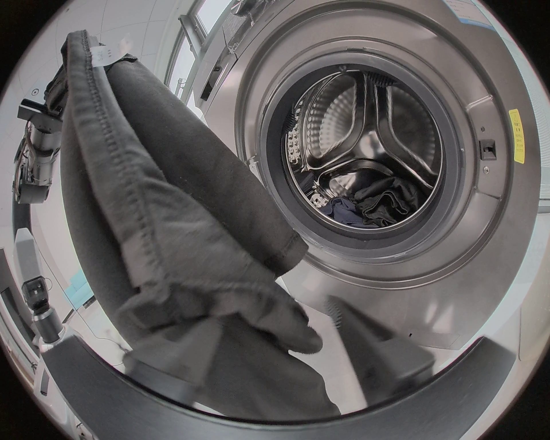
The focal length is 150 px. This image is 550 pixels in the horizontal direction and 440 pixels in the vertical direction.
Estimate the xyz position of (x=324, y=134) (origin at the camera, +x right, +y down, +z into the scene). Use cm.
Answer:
(16.7, -28.6, 44.5)

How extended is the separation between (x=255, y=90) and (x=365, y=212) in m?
0.321

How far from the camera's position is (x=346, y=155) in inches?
16.74

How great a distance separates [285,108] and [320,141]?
30.4 centimetres

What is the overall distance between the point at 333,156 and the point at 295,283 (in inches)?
17.43

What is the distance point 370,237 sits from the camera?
0.877 ft

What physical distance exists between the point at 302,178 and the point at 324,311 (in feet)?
1.517

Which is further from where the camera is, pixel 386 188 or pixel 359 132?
pixel 359 132

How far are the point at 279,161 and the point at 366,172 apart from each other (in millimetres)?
290

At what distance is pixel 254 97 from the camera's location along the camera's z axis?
21.7 centimetres

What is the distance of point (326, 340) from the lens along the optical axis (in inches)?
14.47

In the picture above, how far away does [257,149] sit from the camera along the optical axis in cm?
28.2

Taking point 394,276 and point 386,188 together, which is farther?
point 386,188

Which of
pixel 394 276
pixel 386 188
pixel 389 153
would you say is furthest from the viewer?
pixel 389 153

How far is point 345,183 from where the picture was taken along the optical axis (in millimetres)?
474

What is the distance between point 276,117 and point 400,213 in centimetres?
28.8

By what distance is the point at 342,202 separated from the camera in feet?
1.270

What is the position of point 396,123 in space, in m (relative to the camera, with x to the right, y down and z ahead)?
(0.310, -0.245, 0.273)

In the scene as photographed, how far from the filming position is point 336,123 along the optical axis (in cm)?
39.7

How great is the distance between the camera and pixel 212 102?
28.2 cm

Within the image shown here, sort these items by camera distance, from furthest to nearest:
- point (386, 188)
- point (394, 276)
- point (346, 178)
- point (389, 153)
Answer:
point (346, 178) → point (389, 153) → point (386, 188) → point (394, 276)

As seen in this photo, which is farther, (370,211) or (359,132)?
(359,132)

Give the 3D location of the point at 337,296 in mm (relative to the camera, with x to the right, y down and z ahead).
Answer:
(161, 197, 341)
